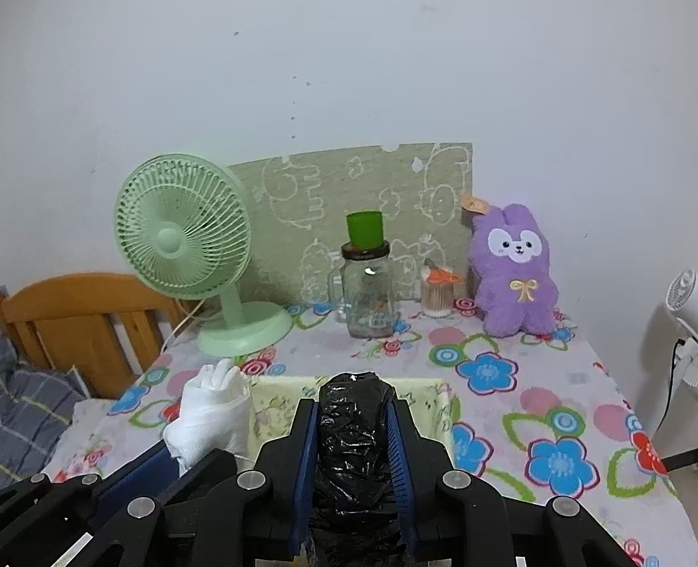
distance camera to the surface at (421, 136) (cm):
56.5
the surface at (372, 555) → the surface at (421, 136) length (cm):
59.0
distance camera to the surface at (580, 399) (cm):
35.5
